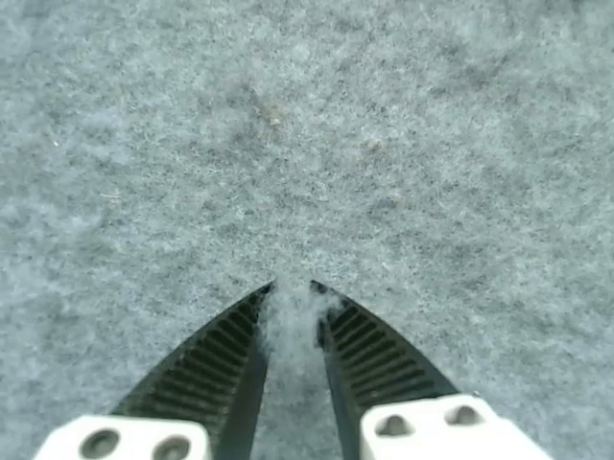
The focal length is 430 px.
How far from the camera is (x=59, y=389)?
13.7 cm

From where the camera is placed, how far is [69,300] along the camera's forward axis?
0.459 feet

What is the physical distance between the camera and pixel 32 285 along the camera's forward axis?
14.1 cm

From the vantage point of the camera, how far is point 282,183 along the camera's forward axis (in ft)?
0.467

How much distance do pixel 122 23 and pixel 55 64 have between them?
0.027m

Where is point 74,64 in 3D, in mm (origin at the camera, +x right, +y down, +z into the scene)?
(-79, -56, 148)

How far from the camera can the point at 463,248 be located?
0.139 m

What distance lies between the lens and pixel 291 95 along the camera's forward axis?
0.146 m

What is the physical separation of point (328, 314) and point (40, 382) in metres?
0.095

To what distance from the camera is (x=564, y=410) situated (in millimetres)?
133

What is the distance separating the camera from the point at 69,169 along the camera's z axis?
14.4cm

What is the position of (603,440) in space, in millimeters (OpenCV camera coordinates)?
(91, 65, 132)

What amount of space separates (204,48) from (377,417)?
0.128 m

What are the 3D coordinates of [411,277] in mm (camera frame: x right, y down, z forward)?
(33, 15, 138)

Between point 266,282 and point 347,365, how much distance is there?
0.048 metres

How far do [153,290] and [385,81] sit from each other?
10.3cm

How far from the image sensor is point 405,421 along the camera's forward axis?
7.6 centimetres

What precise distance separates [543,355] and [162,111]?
14.5 cm
